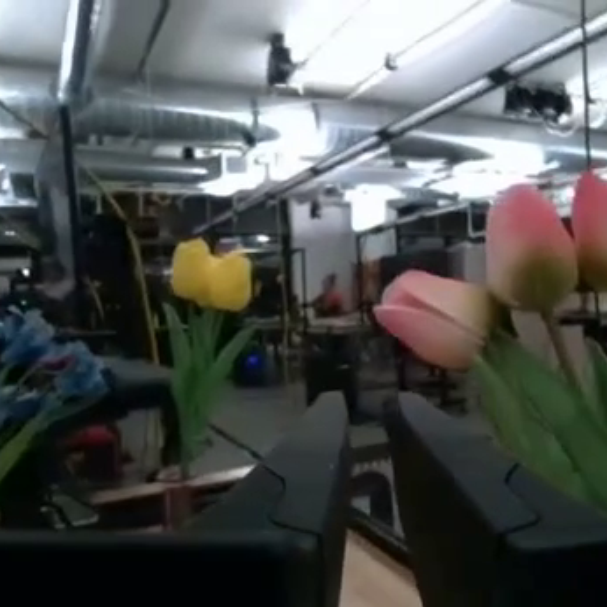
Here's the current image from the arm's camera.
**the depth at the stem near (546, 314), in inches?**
8.3 inches.

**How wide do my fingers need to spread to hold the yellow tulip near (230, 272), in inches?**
1.4 inches.

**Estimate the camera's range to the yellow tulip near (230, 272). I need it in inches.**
18.3 inches.

